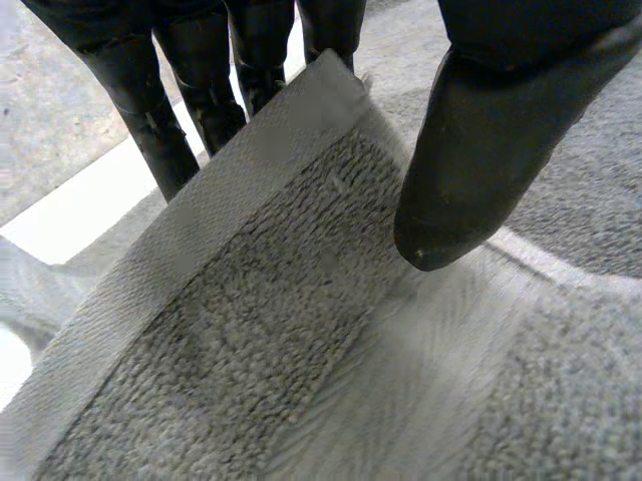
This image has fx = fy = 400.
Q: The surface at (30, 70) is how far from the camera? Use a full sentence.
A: The surface at (30, 70) sits 467mm from the camera.
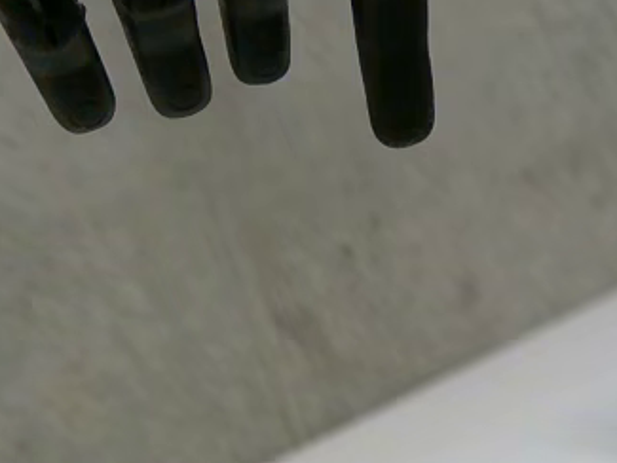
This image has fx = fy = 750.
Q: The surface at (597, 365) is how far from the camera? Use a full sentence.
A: The surface at (597, 365) sits 598mm from the camera.
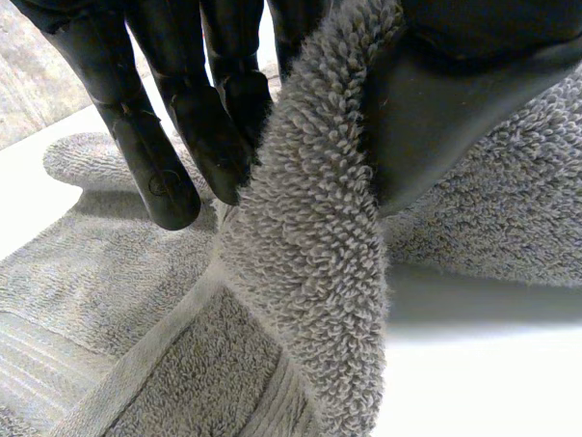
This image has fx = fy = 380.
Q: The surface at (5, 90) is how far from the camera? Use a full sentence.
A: The surface at (5, 90) sits 585mm from the camera.
